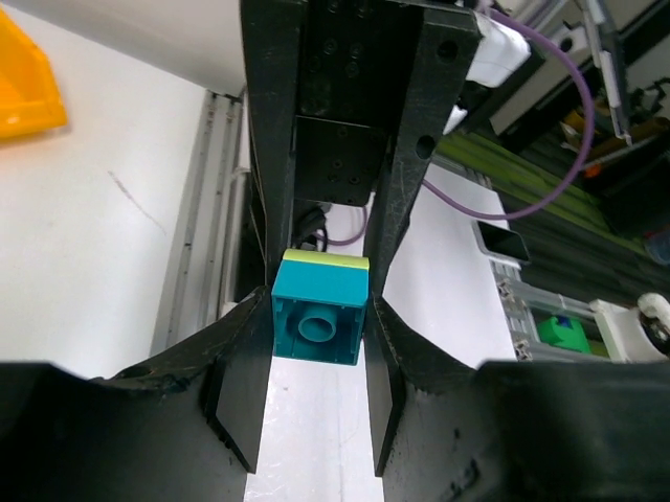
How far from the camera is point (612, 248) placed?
3493 mm

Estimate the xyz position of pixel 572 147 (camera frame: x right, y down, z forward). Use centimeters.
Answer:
(240.2, -108.4, 412.9)

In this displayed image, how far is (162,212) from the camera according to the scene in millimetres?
488

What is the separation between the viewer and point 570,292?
2693mm

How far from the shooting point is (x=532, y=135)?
3.13 meters

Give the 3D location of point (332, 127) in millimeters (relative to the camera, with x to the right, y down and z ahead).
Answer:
(-1, -55, 176)

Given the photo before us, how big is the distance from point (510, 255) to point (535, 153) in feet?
10.53

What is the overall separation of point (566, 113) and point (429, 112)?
133.17 inches

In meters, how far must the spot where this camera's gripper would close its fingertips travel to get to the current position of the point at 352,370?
0.40

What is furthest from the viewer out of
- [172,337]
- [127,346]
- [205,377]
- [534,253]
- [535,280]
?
[534,253]

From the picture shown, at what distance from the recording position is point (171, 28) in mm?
590

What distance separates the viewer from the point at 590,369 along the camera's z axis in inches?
1.33

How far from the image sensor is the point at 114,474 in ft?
0.16

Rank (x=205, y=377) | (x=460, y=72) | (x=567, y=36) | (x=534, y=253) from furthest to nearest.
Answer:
(x=534, y=253)
(x=567, y=36)
(x=460, y=72)
(x=205, y=377)

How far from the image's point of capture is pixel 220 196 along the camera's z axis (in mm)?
562

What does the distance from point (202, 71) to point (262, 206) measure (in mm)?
584

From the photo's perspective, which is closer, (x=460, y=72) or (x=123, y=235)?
(x=460, y=72)

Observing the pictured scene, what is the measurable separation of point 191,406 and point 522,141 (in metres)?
3.58

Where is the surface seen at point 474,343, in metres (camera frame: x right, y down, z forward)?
(0.225, 0.143, 0.661)

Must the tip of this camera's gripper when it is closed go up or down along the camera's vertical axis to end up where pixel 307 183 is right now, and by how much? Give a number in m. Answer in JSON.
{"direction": "up", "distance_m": 0.052}

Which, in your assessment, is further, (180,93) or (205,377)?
(180,93)

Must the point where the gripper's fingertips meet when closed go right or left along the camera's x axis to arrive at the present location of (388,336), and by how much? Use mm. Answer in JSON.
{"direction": "right", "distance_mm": 19}

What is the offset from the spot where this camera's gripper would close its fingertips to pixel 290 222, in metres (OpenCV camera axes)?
(-0.012, -0.030, 0.018)

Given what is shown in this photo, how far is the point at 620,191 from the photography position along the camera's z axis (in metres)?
3.65

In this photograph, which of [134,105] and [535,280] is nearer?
[134,105]

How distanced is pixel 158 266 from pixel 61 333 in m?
0.12

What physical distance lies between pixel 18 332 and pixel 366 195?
346mm
